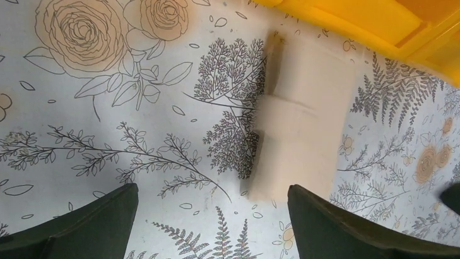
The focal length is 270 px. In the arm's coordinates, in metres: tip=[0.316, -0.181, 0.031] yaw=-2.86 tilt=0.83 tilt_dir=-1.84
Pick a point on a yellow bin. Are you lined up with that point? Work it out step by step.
Yellow bin: pixel (424, 33)
Going straight down, the gripper lands at: (195, 178)
Gap right in the picture ~ 0.142 m
Gap up in the picture ~ 0.092 m
Picture right, in the arm's axes = (cos(yaw), sin(yaw)) = (cos(-2.86), sin(-2.86)) = (-0.961, -0.278)
Picture up, in the arm's axes = (-sin(yaw), cos(yaw)) = (0.278, -0.961)
Move = gap right * picture right + gap up * picture up = 0.142 * (-0.961, -0.278) + 0.092 * (0.278, -0.961) = (-0.111, -0.128) m
Target = tip + move = (0.316, -0.181) + (-0.111, -0.128) = (0.205, -0.309) m
Distance to move = sqrt((-0.111)**2 + (-0.128)**2) = 0.169 m
Lined up (within 0.02 m)? 0.169 >= 0.02, so no
